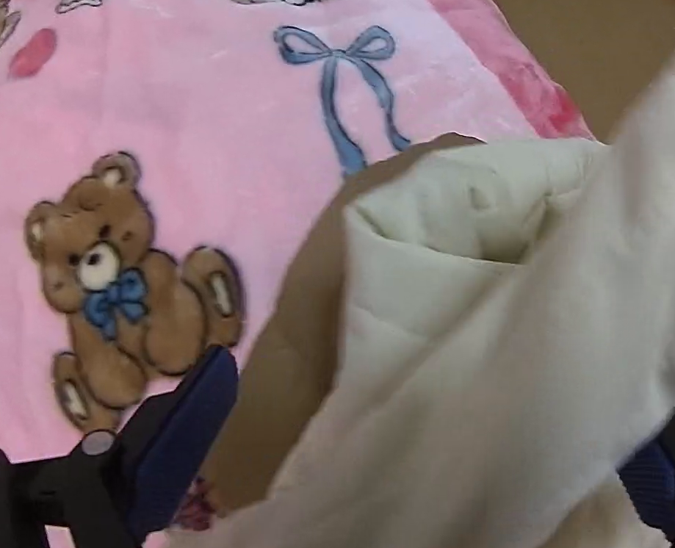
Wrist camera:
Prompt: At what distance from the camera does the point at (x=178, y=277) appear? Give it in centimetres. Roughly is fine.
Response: 34 centimetres

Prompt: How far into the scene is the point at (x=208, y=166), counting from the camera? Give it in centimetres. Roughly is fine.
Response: 37 centimetres

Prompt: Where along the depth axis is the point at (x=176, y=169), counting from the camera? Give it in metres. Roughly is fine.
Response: 0.37 metres

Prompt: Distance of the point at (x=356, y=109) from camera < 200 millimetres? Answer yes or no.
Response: No

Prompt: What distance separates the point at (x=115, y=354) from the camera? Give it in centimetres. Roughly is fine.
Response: 32 centimetres

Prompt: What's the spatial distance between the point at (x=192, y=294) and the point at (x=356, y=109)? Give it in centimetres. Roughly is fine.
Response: 22 centimetres

